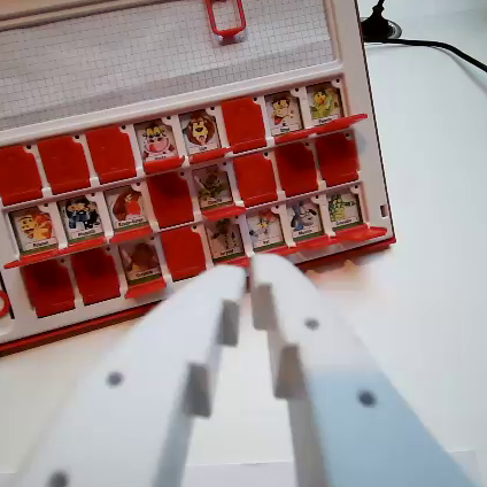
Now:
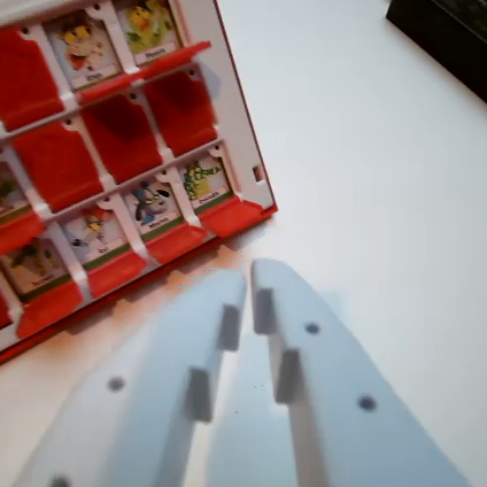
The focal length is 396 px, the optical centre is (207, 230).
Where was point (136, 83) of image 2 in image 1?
[311, 136]
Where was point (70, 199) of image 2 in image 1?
[257, 200]
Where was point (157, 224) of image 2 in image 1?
[304, 233]
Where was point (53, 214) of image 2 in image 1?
[245, 207]
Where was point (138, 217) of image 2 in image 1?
[292, 225]
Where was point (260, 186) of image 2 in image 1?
[384, 220]
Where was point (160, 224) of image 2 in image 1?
[306, 233]
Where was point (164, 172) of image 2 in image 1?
[317, 197]
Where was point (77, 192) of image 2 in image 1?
[261, 197]
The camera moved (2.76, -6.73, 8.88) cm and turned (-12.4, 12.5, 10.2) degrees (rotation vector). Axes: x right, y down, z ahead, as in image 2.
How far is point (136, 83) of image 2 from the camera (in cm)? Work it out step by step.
Same point in image 1: (311, 136)
Lens distortion: small
Without the rotation = (311, 136) rotated by (12.4, -12.5, -10.2) degrees = (200, 33)
Shift in x = 200 - 136 = 64 px
Pixels from centre = 200 - 207 = -7 px
Depth = (focal length * move right - pixels from centre * move ahead) / shift = (396 * 2.76 - (-7) * 8.88) / 64 = (1092.96 - (-62.16)) / 64 = 1155.12 / 64 = 18.0 cm
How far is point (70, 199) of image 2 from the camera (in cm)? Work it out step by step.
Same point in image 1: (257, 200)
Lens distortion: small
Without the rotation = (257, 200) rotated by (12.4, -12.5, -10.2) degrees = (156, 110)
Shift in y = 110 - 199 = -89 px
Pixels from centre = 110 - 230 = -120 px
Depth = (focal length * move down - pixels from centre * move ahead) / shift = (396 * (-6.73) - (-120) * 8.88) / (-89) = (-2665.08 - (-1065.6)) / (-89) = -1599.48 / (-89) = 18.0 cm
